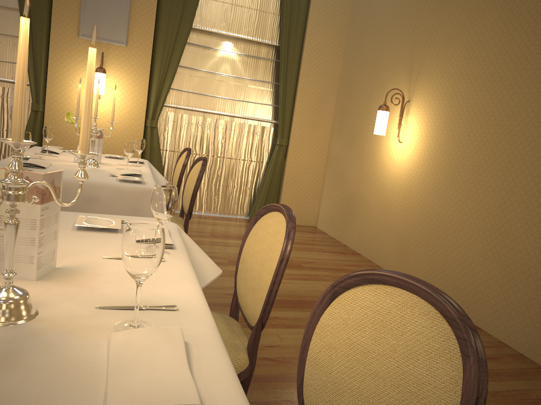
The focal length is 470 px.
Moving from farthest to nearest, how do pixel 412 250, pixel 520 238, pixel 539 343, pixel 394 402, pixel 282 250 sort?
1. pixel 412 250
2. pixel 520 238
3. pixel 539 343
4. pixel 282 250
5. pixel 394 402

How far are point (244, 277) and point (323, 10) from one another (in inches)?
199

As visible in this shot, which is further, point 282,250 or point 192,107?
point 192,107

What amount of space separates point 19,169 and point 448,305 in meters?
0.88

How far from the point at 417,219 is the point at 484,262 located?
911 mm

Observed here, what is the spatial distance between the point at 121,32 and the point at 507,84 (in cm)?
404

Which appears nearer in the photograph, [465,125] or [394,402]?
[394,402]

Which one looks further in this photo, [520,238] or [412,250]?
[412,250]

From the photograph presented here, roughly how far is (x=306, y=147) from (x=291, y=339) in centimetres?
378

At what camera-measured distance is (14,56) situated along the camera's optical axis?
5.26 meters

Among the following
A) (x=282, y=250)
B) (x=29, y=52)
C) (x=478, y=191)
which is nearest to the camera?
(x=282, y=250)

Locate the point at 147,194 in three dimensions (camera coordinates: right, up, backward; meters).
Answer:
(-0.78, 0.05, -2.97)

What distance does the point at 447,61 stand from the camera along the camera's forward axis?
4.12 m

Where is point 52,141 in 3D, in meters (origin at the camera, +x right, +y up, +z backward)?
(-2.48, 0.69, -5.32)

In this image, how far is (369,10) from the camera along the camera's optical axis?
558 cm

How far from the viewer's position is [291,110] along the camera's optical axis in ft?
20.0

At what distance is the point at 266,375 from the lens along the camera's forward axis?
236cm

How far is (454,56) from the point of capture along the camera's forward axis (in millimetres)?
4043

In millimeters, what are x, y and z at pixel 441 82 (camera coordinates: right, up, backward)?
(1523, 1071, -4174)

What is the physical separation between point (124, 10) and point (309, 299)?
3.89 m

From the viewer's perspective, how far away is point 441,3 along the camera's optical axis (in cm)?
427

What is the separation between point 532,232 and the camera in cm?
312

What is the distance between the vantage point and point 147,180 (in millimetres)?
3190
